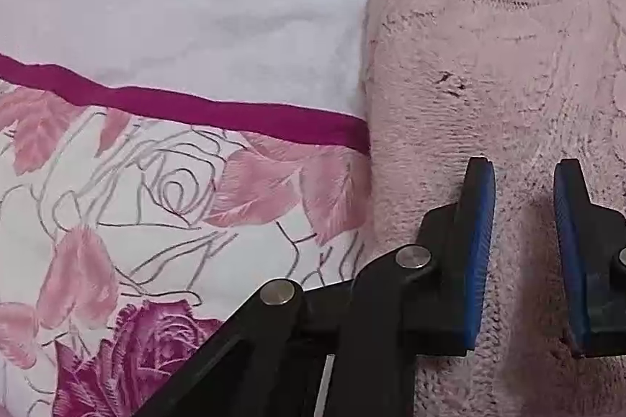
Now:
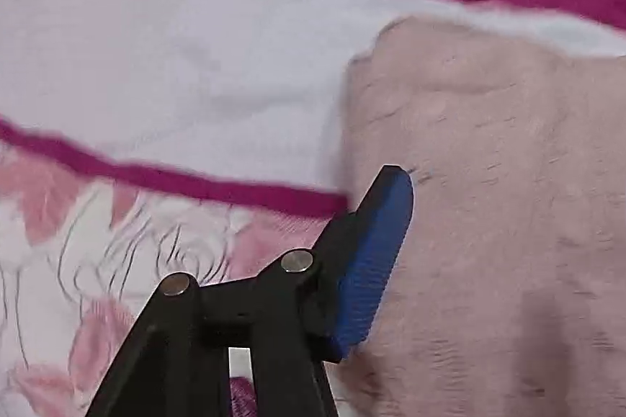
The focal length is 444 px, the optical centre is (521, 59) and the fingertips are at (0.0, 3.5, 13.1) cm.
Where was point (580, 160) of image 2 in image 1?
out of view
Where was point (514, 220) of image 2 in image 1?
[565, 140]
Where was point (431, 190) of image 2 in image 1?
[463, 109]
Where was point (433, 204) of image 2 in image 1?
[466, 123]
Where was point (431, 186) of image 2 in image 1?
[463, 105]
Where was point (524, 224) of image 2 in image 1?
[578, 145]
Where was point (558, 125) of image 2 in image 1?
[610, 44]
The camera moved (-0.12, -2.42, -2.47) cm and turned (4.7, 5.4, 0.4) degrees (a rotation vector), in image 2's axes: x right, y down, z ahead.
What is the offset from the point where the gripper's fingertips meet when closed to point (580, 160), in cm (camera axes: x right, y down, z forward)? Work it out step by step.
Match in image 1: out of view, so can't triangulate
Depth: about 20.8 cm
Right of the camera: about 2.8 cm
Down from the camera: about 4.9 cm
From the fingertips = (right, down, depth) - fingertips = (2.8, 4.9, 20.8) - (0.0, 3.5, 13.1) = (2.8, 1.4, 7.7) cm
Between the fingers? no
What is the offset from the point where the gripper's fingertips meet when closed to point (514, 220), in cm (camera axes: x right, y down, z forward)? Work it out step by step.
Match in image 1: (565, 140)
Lens distortion: too large to triangulate
Depth: about 17.2 cm
Right of the camera: about -0.3 cm
Down from the camera: about 6.5 cm
From the fingertips = (right, down, depth) - fingertips = (-0.3, 6.5, 17.2) - (0.0, 3.5, 13.1) = (-0.3, 3.0, 4.1) cm
Between the fingers? no
